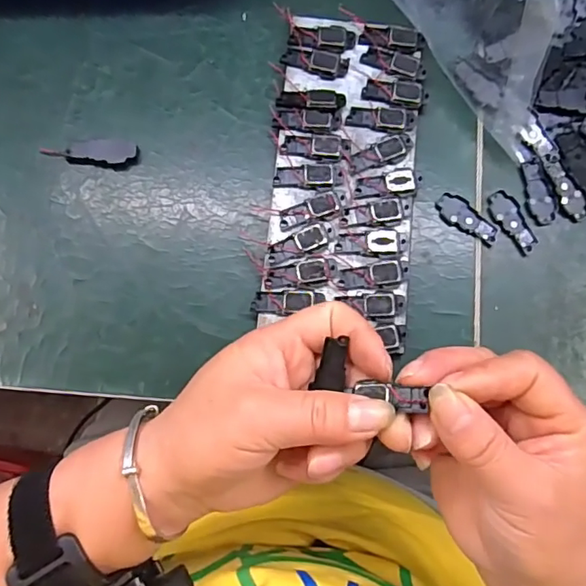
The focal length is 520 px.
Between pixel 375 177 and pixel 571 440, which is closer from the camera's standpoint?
pixel 571 440

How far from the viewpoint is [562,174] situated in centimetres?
30.1

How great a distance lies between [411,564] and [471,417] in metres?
0.176

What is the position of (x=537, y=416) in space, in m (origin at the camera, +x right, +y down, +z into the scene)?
(0.102, 0.052, 0.217)

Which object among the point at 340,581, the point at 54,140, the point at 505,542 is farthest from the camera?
the point at 54,140

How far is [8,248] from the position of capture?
291mm

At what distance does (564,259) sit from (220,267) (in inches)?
7.72

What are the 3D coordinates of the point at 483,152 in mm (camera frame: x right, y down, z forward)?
(113, -84, 311)

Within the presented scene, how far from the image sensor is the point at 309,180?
294mm

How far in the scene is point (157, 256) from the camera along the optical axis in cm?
29.4

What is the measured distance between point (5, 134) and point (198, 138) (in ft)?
0.362

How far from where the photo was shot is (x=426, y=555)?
333 millimetres

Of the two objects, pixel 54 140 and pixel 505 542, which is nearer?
pixel 505 542

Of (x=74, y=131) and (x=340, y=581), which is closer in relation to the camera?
(x=340, y=581)

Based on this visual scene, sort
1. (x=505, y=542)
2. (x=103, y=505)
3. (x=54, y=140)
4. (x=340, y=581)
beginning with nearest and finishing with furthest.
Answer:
(x=505, y=542), (x=103, y=505), (x=340, y=581), (x=54, y=140)

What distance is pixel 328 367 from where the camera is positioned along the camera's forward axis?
23.3 centimetres

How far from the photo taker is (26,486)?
244 mm

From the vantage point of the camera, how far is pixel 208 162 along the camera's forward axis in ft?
1.007

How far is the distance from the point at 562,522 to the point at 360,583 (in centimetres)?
12.5

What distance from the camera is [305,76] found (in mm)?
312

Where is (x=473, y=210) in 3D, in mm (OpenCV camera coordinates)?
(104, -47, 301)

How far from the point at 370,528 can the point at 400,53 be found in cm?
30.3

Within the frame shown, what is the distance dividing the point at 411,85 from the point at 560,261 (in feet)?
0.437
